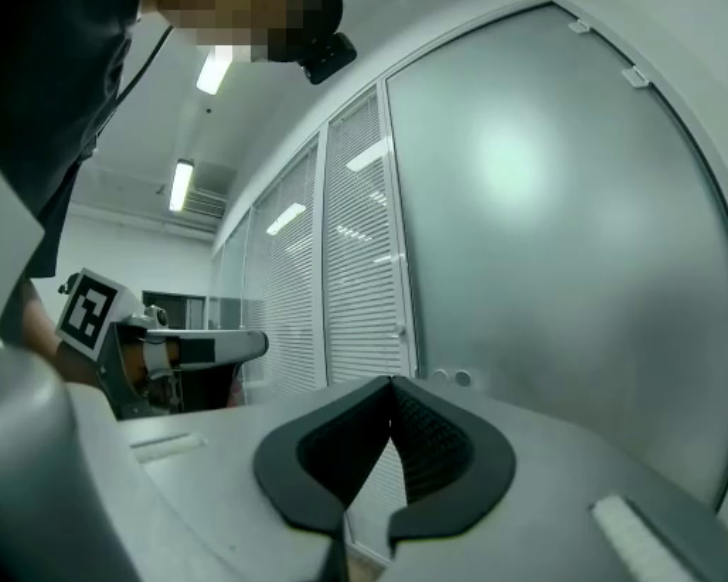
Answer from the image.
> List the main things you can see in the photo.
A black-tipped gripper, a person in dark clothing, another device with a black-and-white square marker, frosted glass, window blinds and ceiling lights are in view.
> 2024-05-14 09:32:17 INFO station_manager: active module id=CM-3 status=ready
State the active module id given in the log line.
CM-3
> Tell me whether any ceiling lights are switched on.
Yes, they are on.
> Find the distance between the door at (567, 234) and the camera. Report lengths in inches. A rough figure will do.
12 inches.
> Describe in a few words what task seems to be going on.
Someone operating hand-held grippers
